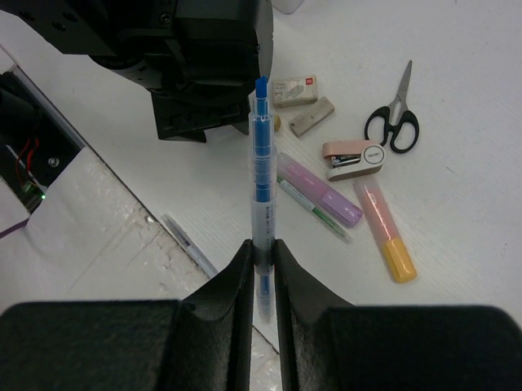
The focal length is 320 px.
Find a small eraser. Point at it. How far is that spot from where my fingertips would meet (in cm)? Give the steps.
Where the fingertips would meet: at (264, 239), depth ≈ 14.9 cm
Small eraser: at (321, 109), depth ≈ 37.6 cm
Forward = object depth - fingertip depth = 37.6 - 14.9 = 22.7 cm
Right of the fingertips ≈ 6.5 cm
Down from the fingertips ≈ -12.5 cm
Distance = √(forward² + right² + down²) = √(22.7² + 6.5² + (-12.5)²) = 26.7 cm
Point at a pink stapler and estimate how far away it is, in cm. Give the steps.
Location: (356, 158)
Edges: (331, 161), (384, 153)
Apparent span = √((384 - 331)² + (161 - 153)²) = 54 px
Real span ≈ 5.6 cm
Depth = focal length · real span / apparent span = 320 · 5.6 / 54 = 33.2 cm
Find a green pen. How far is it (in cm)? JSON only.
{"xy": [292, 191], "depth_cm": 36.8}
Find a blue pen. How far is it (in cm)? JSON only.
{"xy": [263, 154], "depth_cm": 10.9}
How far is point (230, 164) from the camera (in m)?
0.395
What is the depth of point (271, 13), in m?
0.203
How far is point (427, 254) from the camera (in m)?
0.335
